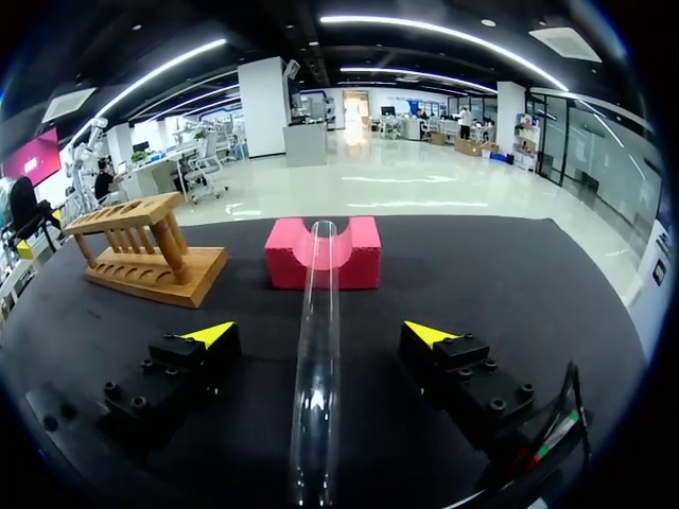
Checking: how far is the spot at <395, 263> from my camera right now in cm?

I'd say 18.7 centimeters.

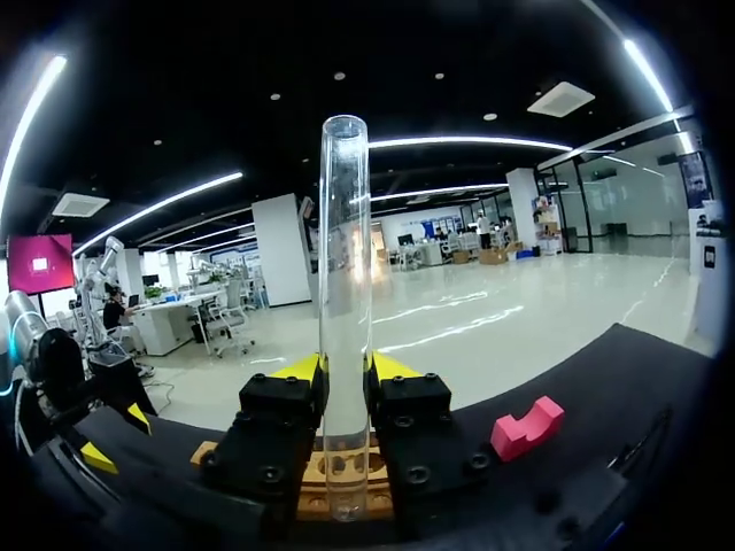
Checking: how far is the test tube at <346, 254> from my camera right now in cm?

I'd say 10.5 centimeters.

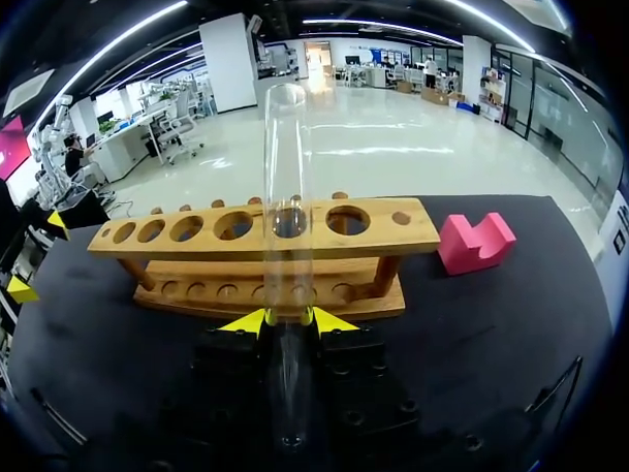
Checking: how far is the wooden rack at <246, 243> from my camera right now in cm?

I'd say 10.0 centimeters.

